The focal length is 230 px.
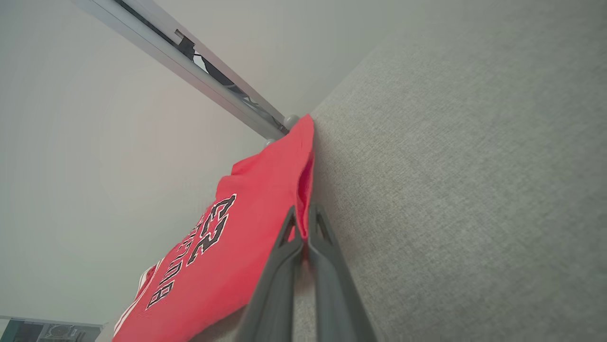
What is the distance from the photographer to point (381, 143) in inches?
6.61

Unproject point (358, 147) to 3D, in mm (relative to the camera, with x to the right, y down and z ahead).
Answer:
(43, -32, 182)

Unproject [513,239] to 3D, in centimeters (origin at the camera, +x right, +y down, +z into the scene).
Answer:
(8.7, 2.1, 9.5)

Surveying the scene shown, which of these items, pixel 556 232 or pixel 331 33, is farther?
pixel 331 33

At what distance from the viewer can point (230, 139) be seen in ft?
1.759

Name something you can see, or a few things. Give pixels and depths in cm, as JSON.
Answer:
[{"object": "metal rail", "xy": [208, 71], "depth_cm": 44.6}]

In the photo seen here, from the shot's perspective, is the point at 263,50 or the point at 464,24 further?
the point at 263,50

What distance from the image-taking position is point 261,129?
1.795ft

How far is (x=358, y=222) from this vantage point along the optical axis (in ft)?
0.484

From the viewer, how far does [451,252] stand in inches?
4.22

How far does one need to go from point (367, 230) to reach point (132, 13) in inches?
19.14

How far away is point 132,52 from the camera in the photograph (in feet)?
1.263

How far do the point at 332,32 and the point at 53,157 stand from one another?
1.981 ft

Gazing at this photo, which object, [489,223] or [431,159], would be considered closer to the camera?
[489,223]

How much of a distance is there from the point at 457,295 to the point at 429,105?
11.8cm

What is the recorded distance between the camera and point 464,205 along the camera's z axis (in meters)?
0.113

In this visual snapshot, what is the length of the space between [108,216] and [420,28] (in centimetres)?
71.8

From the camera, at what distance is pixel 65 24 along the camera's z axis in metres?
0.335
